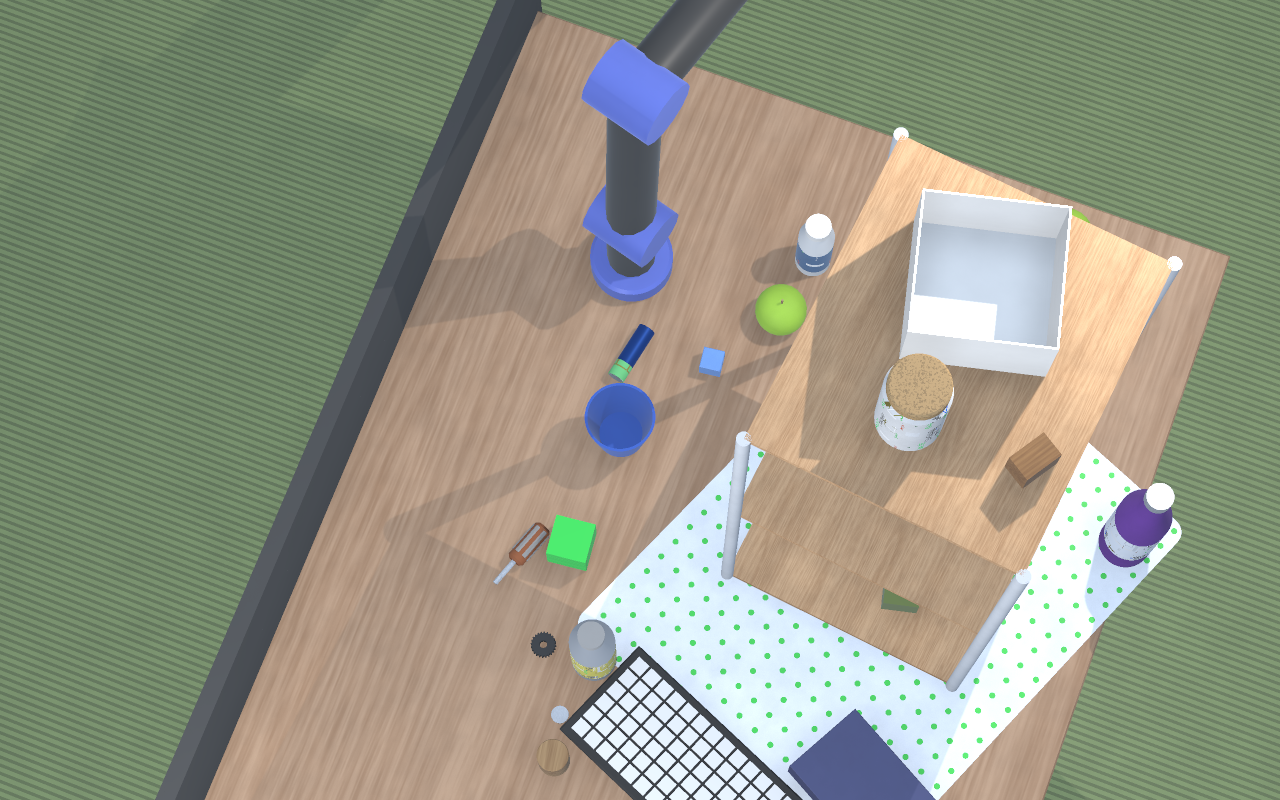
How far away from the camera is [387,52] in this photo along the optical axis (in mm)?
3964

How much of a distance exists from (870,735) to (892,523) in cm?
32.4

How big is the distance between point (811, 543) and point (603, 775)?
43.4 centimetres

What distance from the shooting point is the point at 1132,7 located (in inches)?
156.48

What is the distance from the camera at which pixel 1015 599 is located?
8.374ft

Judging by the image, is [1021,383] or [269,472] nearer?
[1021,383]

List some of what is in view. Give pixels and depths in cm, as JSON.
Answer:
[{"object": "bin", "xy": [986, 282], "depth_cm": 255.2}, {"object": "gear", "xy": [545, 650], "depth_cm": 309.2}]

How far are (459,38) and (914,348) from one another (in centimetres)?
163.1

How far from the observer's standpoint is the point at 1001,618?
2.645 meters

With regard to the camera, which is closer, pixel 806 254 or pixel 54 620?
pixel 806 254

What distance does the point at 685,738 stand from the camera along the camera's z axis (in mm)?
3057

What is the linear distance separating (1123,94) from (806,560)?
1151mm

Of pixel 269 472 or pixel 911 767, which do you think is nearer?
pixel 911 767

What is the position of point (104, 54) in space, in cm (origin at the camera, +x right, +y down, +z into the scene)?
(-78.0, -50.3, 396.6)

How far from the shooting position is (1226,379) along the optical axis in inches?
150.69

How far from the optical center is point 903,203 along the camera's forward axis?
2.576m

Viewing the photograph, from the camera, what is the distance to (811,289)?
321.1 centimetres

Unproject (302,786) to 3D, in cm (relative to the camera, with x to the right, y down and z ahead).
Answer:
(-38.0, 43.5, 306.3)
